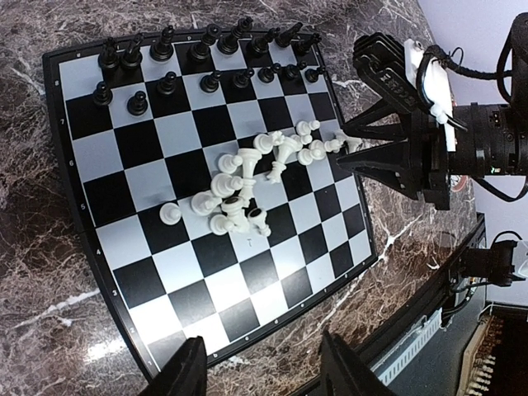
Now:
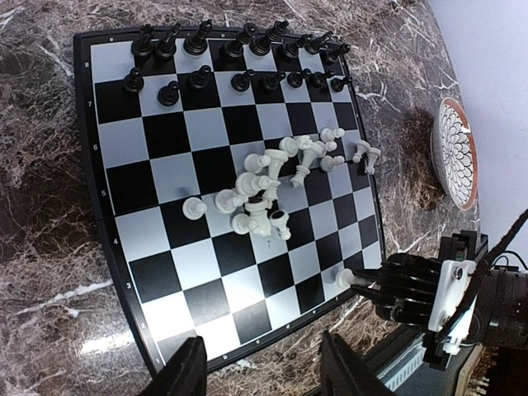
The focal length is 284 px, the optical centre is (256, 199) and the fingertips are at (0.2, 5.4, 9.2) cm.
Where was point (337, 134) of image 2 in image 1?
[312, 126]
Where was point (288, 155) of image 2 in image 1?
[262, 152]
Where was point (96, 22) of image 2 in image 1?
[64, 38]
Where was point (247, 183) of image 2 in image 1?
[221, 185]
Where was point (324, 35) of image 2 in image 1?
[293, 27]
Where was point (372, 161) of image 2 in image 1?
[353, 149]
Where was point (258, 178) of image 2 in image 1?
[230, 179]
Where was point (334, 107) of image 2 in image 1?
[310, 99]
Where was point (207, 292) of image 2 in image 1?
[191, 294]
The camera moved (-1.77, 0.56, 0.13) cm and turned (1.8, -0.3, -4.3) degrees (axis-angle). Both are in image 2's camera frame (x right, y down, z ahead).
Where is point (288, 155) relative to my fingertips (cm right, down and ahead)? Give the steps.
Match in image 1: (262, 152)
Lens distortion: small
Corrected for the turn = (262, 152) rotated by (-1.8, 0.3, 4.3) degrees = (267, 162)
Disparity in x = 267 - 288 = -21 px
Pixels from centre = 267 - 256 = 11 px
Depth = (focal length × move right - pixels from centre × move ahead) / disparity = (284 × (-1.77) - 11 × 0.13) / (-21) = (-502.68 - 1.43) / (-21) = -504.11 / (-21) = 24.0 cm
Right of the camera = (x - centre x) × depth / focal length = (288 - 256) × 24.0 / 284 = 2.7 cm
Down from the camera = (y - centre y) × depth / focal length = (155 - 199) × 24.0 / 284 = -3.7 cm
From the fingertips = (right, down, depth) - fingertips = (2.7, -3.7, 24.0) - (0.2, 5.4, 9.2) = (2.5, -9.1, 14.8) cm
Between the fingers? no
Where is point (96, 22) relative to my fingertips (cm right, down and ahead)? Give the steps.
Match in image 1: (64, 38)
Lens distortion: too large to triangulate
Depth by eye ≈ 17.8 cm
Right of the camera ≈ -13.4 cm
Down from the camera ≈ -14.7 cm
From the fingertips = (right, down, depth) - fingertips = (-13.4, -14.7, 17.8) - (0.2, 5.4, 9.2) = (-13.6, -20.1, 8.6) cm
Between the fingers? no
